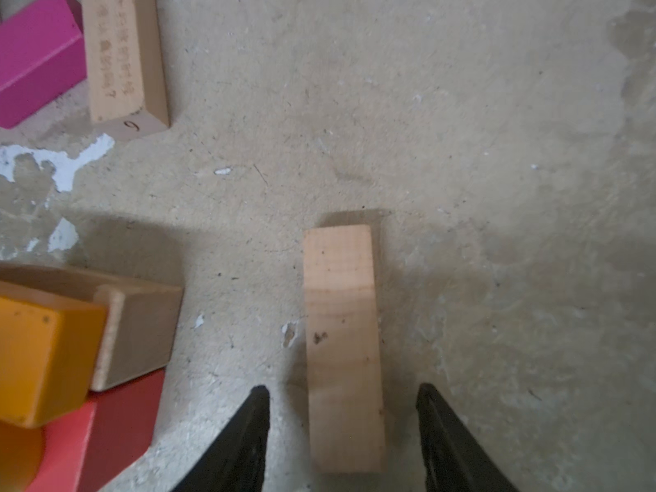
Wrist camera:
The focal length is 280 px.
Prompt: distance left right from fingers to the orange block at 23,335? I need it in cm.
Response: 8.0cm to the left or so.

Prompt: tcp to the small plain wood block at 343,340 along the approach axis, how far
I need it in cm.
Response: 0.8cm forward.

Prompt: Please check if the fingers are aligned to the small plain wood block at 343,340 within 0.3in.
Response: No

